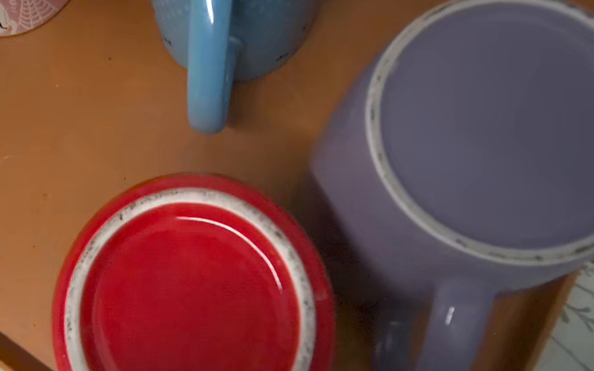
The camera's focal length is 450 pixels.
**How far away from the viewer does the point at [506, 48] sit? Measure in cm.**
15.3 cm

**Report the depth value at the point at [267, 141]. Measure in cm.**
22.8 cm

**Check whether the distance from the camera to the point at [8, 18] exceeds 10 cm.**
yes

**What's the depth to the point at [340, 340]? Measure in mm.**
206 mm

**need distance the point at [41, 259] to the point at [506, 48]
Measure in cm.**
19.4 cm

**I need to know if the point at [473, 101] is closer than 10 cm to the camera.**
no

